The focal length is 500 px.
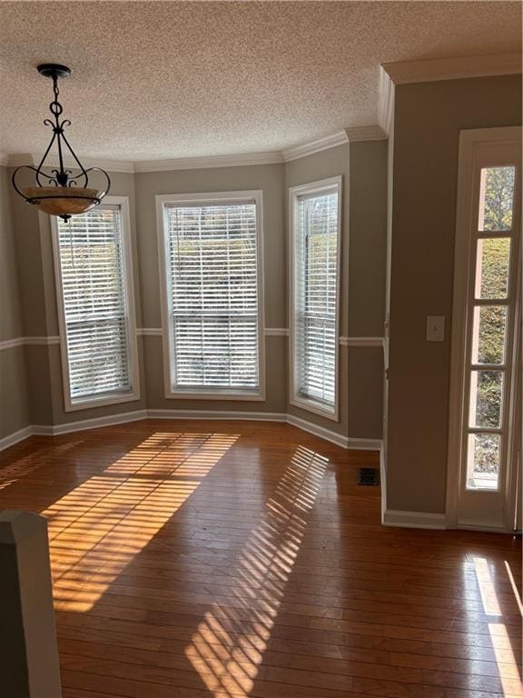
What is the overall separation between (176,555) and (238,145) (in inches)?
130

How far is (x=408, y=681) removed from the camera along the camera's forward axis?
6.31 feet

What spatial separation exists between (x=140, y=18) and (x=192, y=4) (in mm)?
257

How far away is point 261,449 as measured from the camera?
4.37 m

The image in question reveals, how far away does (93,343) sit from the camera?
5.02 metres

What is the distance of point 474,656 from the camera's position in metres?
2.04

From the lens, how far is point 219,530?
120 inches

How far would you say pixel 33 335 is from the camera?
4793mm

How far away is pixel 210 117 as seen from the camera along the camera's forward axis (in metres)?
3.51

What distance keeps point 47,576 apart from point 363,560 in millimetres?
1909

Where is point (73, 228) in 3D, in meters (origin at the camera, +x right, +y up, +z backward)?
(-1.79, 1.14, -4.78)

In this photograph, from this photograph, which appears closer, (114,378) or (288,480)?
(288,480)

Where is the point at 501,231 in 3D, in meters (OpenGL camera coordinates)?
(1.30, 0.64, -2.72)

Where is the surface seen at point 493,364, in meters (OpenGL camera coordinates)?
(1.31, -0.09, -2.83)

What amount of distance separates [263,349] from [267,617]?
2985 mm

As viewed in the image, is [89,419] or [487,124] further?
[89,419]

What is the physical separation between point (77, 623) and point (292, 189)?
373cm

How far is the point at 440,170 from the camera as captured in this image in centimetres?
276

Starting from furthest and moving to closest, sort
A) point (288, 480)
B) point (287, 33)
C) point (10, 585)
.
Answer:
point (288, 480) > point (287, 33) > point (10, 585)

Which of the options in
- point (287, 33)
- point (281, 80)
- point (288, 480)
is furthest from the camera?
point (288, 480)

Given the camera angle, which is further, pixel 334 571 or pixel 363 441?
pixel 363 441

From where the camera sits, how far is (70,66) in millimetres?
2600

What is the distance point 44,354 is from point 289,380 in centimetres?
237
